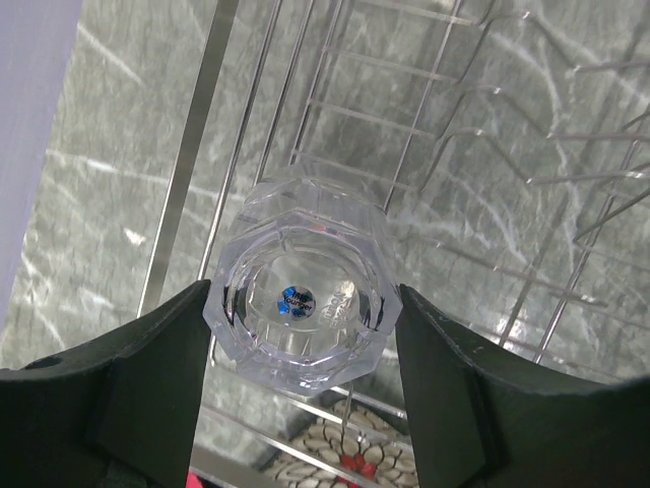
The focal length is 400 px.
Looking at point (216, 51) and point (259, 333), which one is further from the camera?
point (216, 51)

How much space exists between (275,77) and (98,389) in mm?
231

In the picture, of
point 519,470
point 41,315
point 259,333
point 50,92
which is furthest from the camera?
point 41,315

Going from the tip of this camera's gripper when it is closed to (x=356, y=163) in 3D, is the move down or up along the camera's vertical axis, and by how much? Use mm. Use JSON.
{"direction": "up", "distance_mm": 71}

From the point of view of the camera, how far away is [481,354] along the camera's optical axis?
8.4 cm

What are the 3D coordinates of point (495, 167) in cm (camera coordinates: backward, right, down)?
(-23.9, 10.4, -4.8)

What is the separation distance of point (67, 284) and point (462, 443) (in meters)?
0.32

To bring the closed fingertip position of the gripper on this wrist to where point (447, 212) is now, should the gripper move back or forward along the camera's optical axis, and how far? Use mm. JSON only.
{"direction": "forward", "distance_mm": 98}

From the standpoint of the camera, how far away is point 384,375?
26.8cm

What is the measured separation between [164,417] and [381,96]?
215 millimetres

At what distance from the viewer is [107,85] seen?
0.28 meters

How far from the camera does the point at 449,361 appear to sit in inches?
3.21

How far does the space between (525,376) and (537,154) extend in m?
0.20

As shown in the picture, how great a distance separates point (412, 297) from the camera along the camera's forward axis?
126 millimetres

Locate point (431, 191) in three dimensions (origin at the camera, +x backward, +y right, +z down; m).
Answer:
(-0.248, 0.067, -0.034)

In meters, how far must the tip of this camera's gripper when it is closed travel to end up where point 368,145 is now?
0.13

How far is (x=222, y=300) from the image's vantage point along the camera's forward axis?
0.439 ft

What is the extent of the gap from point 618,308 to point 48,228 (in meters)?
0.40

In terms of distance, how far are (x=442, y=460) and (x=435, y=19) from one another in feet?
0.78

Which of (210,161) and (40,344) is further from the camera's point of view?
(40,344)

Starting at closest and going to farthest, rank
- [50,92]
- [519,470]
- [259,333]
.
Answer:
[519,470], [259,333], [50,92]

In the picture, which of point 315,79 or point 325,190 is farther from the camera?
point 315,79

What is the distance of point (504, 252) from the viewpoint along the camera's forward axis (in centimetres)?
24.4

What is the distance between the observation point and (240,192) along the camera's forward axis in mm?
270

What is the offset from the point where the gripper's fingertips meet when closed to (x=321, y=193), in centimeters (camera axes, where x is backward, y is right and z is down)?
(-0.6, 0.5, -3.8)

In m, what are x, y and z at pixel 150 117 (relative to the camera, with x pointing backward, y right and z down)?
(-0.275, -0.120, -0.090)

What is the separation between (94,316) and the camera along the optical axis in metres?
0.30
